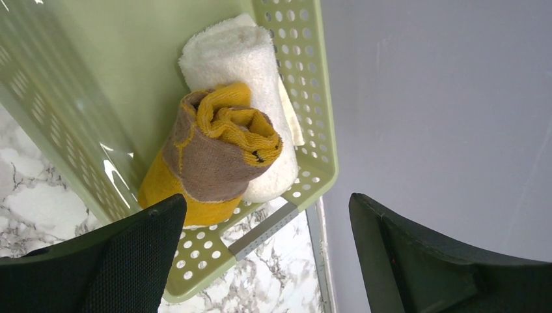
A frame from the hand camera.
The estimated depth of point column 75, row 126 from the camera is 22 cm.
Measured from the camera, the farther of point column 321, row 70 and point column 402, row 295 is point column 321, row 70.
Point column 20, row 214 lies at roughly 21 cm from the camera.
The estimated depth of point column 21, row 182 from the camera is 21 cm.
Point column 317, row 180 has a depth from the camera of 32 cm.
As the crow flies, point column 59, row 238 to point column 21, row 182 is 6 cm.
